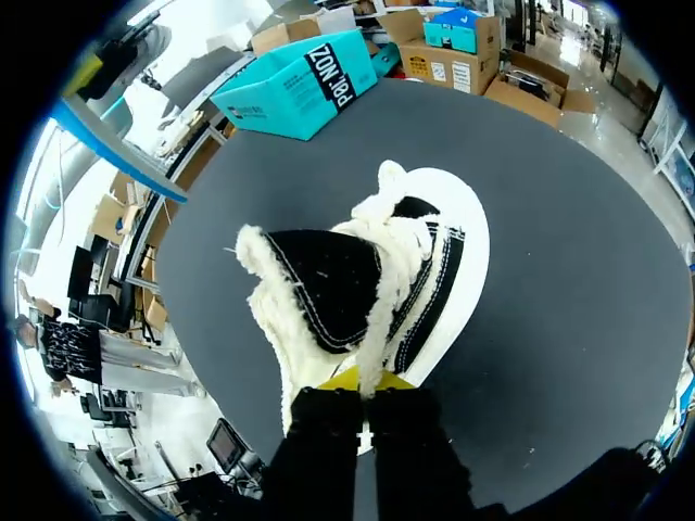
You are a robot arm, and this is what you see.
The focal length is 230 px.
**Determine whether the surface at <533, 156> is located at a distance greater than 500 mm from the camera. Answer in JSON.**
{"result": false}

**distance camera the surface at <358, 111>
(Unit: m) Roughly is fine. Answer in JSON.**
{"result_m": 0.34}

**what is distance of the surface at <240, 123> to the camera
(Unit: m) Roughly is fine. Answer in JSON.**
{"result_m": 0.42}

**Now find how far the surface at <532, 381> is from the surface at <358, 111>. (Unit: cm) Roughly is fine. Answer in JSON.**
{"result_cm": 48}

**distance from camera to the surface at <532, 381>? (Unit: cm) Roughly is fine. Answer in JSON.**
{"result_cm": 16}

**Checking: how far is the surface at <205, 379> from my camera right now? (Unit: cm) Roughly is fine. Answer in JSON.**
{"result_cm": 28}

